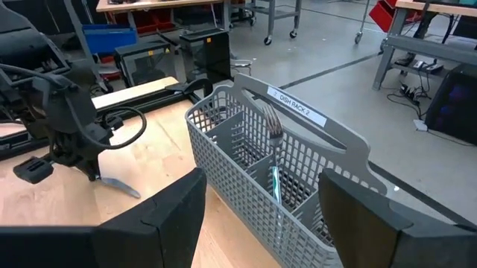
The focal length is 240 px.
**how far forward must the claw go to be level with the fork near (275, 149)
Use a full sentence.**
The gripper's remaining advance to be level with the fork near (275, 149) is 0.224 m.

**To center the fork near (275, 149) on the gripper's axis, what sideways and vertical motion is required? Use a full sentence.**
The alignment correction needed for the fork near (275, 149) in the gripper's own frame is 0.041 m right and 0.086 m down.

